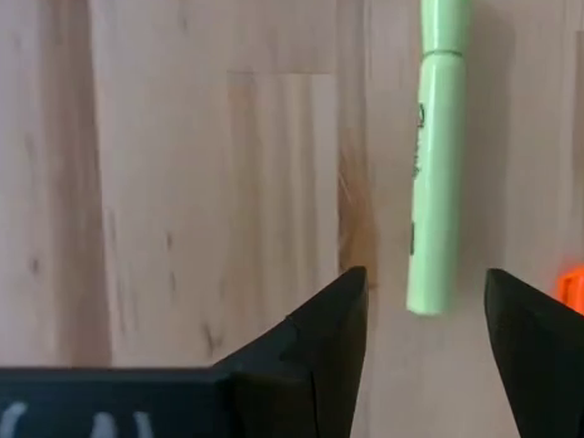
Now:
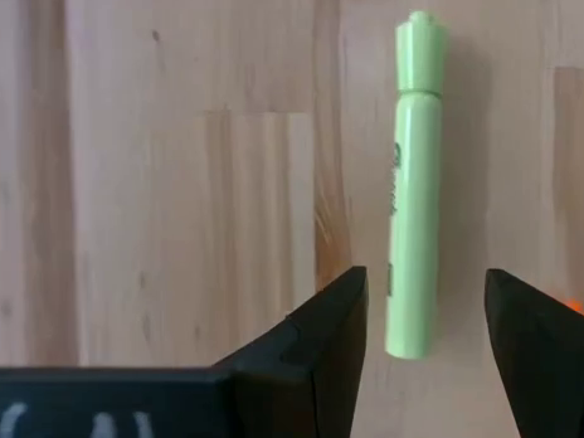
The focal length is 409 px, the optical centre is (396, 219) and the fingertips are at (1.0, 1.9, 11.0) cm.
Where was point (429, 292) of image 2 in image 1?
[450, 251]
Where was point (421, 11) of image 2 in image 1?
out of view
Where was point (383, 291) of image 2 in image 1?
[407, 248]
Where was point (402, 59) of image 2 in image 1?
[427, 19]
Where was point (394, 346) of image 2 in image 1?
[415, 302]
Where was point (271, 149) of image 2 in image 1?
[295, 111]
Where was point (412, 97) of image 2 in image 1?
[436, 58]
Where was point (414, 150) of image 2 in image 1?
[438, 112]
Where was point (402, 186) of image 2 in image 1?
[425, 148]
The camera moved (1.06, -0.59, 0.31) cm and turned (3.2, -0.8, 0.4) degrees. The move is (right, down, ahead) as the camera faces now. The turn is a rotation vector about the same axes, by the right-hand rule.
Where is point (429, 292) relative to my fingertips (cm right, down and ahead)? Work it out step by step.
In image 1: (450, 251)
Lens distortion: small
Corrected for the turn = (450, 251) rotated by (-3.2, 0.8, -0.4) degrees = (456, 274)
Parallax in x = 456 - 429 = 27 px
Pixels from centre = 456 - 396 = 60 px
Depth = (focal length · move right - pixels from centre · move ahead) / parallax = (409 · 1.06 - 60 · 0.31) / 27 = (433.54 - 18.6) / 27 = 414.94 / 27 = 15.4 cm
Right of the camera = (x - centre x) · depth / focal length = (429 - 396) · 15.4 / 409 = 1.2 cm
Down from the camera = (y - centre y) · depth / focal length = (292 - 219) · 15.4 / 409 = 2.7 cm
From the fingertips = (right, down, depth) - fingertips = (1.2, 2.7, 15.4) - (1.0, 1.9, 11.0) = (0.2, 0.8, 4.4) cm
Between the fingers? no
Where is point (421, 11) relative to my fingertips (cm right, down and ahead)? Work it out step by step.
In image 1: out of view, so can't triangulate
Depth by eye ≈ 14.2 cm
Right of the camera = (x - centre x) · depth / focal length = (421 - 396) · 14.2 / 409 = 0.9 cm
Down from the camera = (y - centre y) · depth / focal length = (11 - 219) · 14.2 / 409 = -7.2 cm
From the fingertips = (right, down, depth) - fingertips = (0.9, -7.2, 14.2) - (1.0, 1.9, 11.0) = (-0.1, -9.1, 3.2) cm
Between the fingers? no
